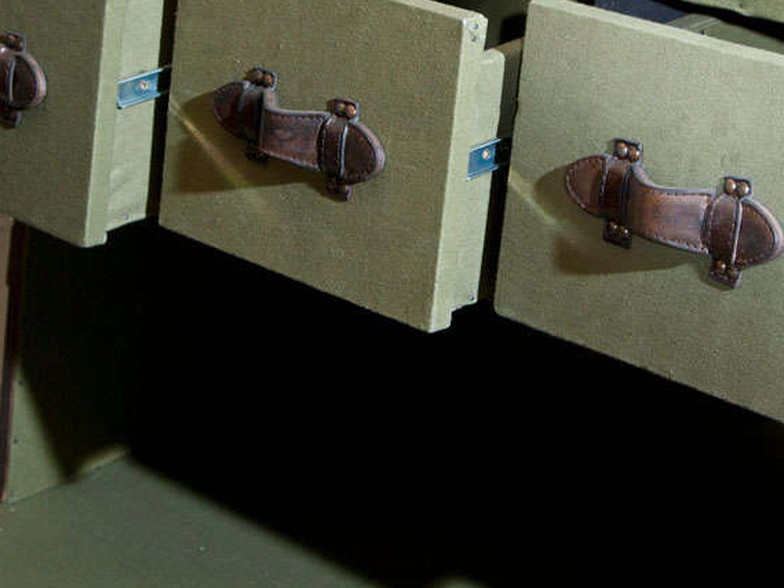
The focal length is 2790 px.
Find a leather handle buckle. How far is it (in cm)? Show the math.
Location: (675, 211)
Edge pixels: (565, 172), (783, 251)
Size in the image = sqrt((783 - 565)**2 + (251 - 172)**2) = 232 px
True size ~ 13.2 cm
Distance from the camera = focal length * true size / size in the image = 2790 * 13.2 / 232 = 158.7 cm
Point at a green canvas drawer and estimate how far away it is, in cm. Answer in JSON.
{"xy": [707, 138], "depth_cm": 158.8}
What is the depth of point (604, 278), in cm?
165.6
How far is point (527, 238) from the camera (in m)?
1.688
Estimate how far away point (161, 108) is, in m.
1.857
